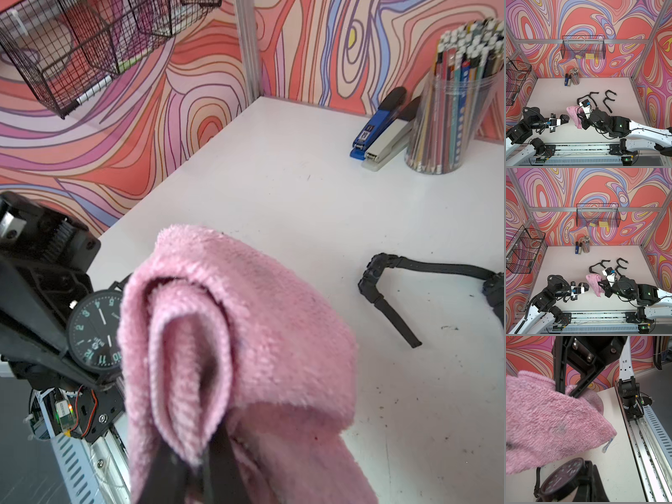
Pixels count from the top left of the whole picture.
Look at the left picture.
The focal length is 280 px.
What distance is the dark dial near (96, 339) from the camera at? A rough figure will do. 0.14 m or so.
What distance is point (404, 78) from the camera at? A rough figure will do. 0.63 m or so.
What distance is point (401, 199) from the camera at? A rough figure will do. 0.55 m or so.
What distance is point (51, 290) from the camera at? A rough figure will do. 0.15 m or so.
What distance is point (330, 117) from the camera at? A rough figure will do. 0.72 m or so.
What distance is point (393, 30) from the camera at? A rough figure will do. 0.59 m or so.
